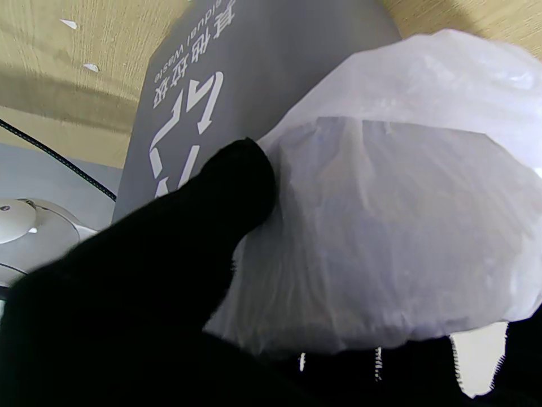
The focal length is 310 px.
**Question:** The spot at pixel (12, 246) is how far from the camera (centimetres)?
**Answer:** About 28.8 centimetres

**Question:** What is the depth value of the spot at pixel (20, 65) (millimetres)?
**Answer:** About 399 millimetres

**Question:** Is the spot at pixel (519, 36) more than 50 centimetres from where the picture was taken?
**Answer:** No

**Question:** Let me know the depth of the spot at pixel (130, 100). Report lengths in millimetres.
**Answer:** About 435 millimetres

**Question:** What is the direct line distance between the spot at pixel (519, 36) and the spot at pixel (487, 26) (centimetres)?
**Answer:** About 3.1 centimetres

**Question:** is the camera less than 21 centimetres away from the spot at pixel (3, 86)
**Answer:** No

